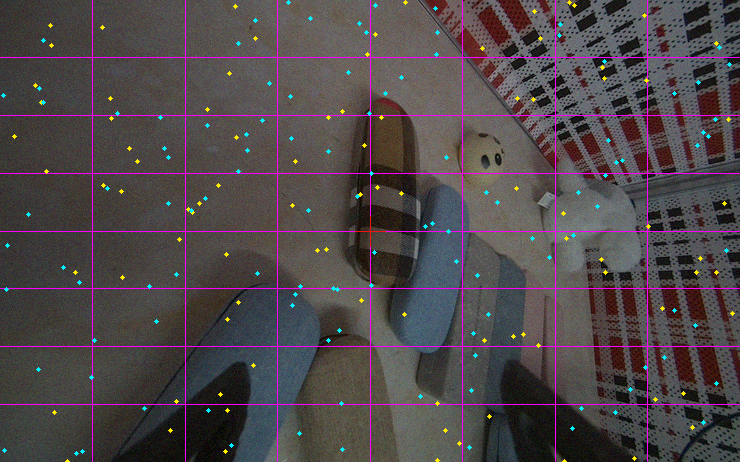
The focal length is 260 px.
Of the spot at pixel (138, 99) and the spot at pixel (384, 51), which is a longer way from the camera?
the spot at pixel (384, 51)
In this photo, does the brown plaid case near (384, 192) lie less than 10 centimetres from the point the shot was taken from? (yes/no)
no
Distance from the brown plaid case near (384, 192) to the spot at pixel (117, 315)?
17 centimetres
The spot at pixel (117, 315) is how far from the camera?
13 centimetres
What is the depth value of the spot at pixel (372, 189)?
21 centimetres
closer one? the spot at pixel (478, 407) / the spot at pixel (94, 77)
the spot at pixel (94, 77)
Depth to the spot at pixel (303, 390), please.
16 centimetres
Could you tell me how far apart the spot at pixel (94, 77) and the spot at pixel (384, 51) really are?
25 centimetres
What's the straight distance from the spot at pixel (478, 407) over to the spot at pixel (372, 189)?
22 centimetres
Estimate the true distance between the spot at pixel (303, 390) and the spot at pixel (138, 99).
19 centimetres
